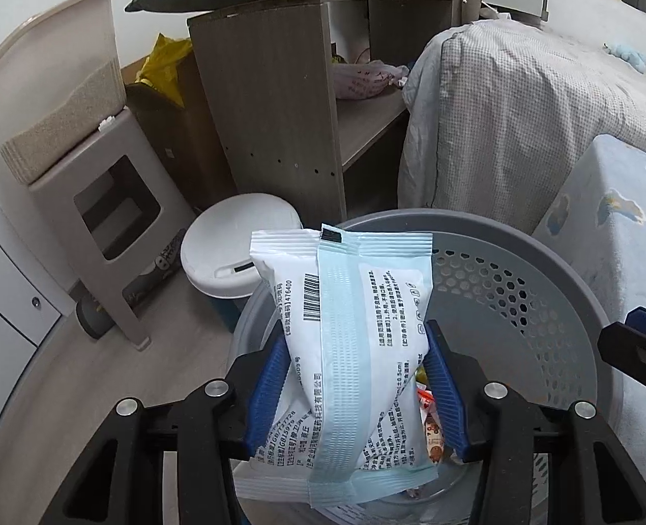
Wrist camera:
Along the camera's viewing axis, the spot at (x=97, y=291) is 569 mm out.
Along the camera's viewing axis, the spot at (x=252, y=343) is 195 mm out.
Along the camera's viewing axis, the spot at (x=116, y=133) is 483 mm out.
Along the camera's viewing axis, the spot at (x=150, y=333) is 714 mm out.
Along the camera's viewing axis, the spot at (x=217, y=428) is 68 mm out.
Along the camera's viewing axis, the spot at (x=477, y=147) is 524 mm out.
